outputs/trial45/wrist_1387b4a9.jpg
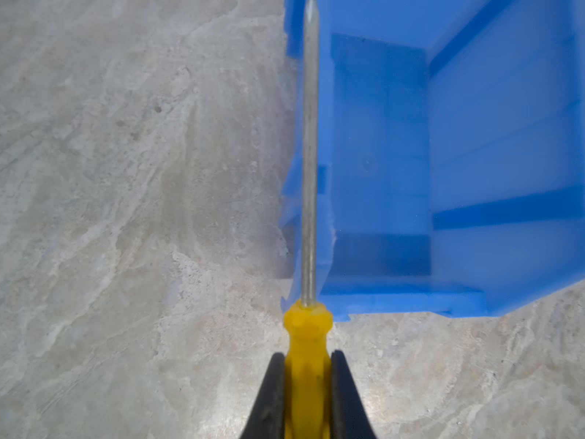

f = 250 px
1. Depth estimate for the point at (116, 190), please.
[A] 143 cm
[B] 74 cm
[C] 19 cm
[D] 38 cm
C
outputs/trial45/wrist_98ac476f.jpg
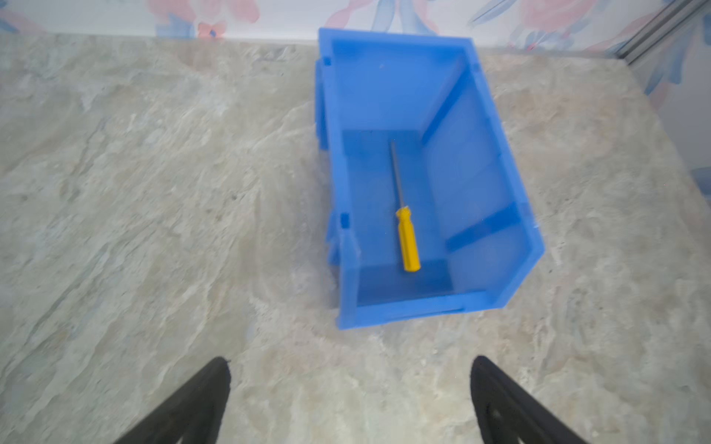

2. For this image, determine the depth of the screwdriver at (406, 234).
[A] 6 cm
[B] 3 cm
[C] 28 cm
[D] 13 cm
C
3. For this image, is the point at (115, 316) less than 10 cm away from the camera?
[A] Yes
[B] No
B
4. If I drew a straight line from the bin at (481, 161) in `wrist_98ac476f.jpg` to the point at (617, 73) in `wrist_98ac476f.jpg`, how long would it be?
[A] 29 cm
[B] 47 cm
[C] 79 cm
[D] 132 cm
B
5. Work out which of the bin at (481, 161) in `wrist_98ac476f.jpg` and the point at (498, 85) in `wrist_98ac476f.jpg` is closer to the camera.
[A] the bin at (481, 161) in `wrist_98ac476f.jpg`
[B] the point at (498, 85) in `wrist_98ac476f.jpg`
A
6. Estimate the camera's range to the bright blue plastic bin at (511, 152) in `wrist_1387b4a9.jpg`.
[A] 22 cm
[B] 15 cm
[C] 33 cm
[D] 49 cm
B
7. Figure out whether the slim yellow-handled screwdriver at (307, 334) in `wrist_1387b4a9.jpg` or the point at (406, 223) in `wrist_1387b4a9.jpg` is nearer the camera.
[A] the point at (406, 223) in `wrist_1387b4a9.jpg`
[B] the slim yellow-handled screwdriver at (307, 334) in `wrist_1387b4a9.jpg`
B
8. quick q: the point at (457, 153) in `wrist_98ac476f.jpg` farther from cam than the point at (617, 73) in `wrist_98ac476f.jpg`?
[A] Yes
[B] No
B
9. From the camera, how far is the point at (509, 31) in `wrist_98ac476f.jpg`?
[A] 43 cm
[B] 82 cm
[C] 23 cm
A
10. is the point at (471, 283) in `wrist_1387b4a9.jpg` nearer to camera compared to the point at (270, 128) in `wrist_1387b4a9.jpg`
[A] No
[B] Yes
B
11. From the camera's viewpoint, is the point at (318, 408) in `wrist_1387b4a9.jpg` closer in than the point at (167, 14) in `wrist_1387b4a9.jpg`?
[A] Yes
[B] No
A
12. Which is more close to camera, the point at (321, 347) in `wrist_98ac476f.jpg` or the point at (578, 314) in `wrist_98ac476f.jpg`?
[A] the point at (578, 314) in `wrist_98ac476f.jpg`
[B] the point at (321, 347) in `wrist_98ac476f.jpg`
B
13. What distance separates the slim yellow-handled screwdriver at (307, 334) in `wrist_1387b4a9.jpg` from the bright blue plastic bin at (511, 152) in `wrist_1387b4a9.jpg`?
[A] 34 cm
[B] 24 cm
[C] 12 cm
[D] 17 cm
D
